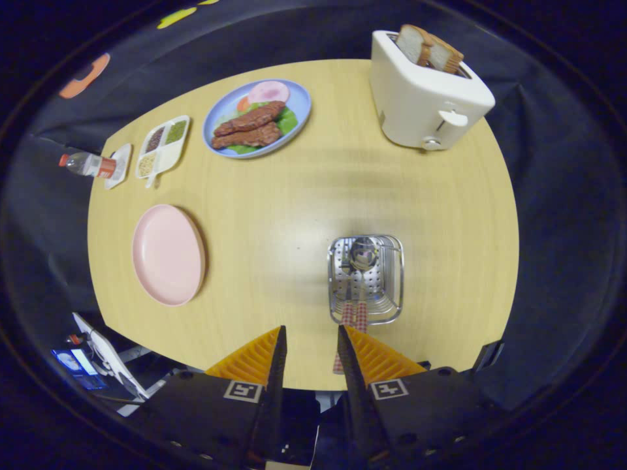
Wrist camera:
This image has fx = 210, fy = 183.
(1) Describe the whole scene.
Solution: A light wood table is set with a white toaster holding slices of bread, a blue plate of food, an empty pink plate, a divided dish and a metal basket. A bottle with a red cap is near the table's left edge. The dark gripper with orange-yellow fingers reaches in from the bottom, and dark fabric surrounds the table.
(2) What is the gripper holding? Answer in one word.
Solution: Nothing
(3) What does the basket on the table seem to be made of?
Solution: It seems to be made of shiny metal.
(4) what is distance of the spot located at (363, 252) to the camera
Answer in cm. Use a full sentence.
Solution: Looking through the camera, the spot located at (363, 252) is about 28.0 cm away.
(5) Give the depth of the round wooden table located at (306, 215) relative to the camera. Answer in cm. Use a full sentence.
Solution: The z-distance from the camera to the round wooden table located at (306, 215) is 30.8 cm.
